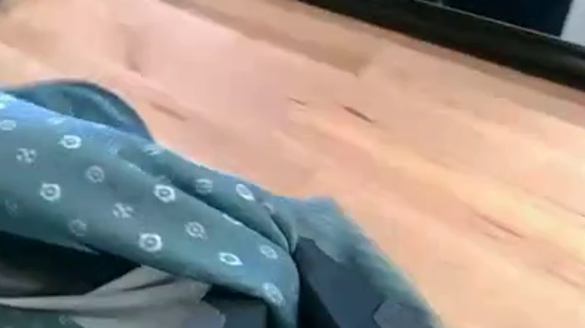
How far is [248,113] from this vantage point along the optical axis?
0.401 metres

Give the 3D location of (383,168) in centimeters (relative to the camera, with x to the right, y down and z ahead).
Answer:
(6.4, 0.3, 35.5)

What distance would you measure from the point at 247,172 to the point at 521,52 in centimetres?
22.2

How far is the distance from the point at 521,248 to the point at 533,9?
44.6 cm

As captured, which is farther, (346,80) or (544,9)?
(544,9)

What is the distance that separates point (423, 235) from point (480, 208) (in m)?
0.041

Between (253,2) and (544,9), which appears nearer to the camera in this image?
(253,2)

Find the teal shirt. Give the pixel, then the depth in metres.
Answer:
(259, 260), 0.088 metres

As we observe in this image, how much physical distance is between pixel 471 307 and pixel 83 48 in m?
0.423

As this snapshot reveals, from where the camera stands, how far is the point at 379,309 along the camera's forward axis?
73 millimetres

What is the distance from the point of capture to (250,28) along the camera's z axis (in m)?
0.454

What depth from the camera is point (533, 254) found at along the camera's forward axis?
1.012ft

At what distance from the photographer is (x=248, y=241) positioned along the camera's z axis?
9.3cm

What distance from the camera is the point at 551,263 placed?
0.304m

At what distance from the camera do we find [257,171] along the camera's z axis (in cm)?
36.9

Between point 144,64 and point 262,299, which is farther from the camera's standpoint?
point 144,64

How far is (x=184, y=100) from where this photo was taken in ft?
1.378

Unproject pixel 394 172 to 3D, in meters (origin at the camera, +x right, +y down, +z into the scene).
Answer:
(0.071, 0.007, 0.352)
